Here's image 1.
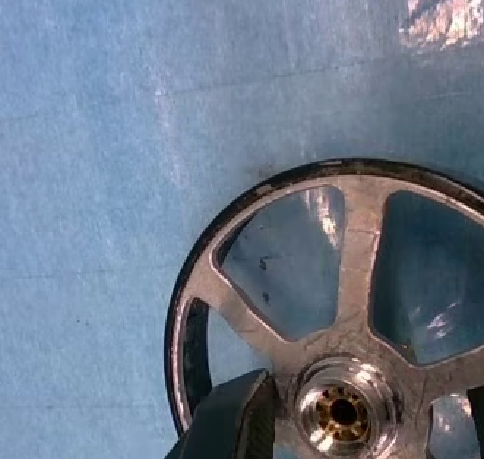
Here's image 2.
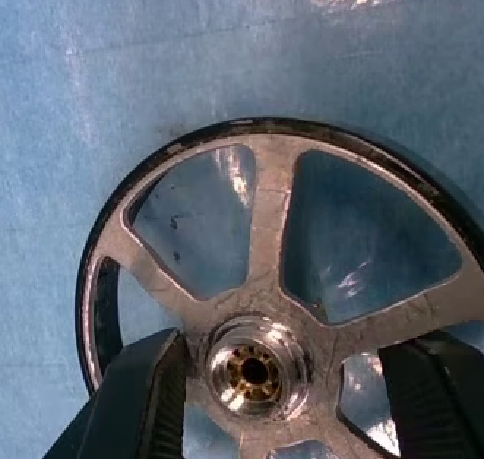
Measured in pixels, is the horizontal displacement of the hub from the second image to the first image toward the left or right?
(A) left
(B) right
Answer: (B) right
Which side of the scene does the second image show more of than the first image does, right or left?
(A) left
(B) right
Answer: (B) right
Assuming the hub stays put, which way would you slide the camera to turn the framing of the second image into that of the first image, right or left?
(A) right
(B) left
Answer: (B) left
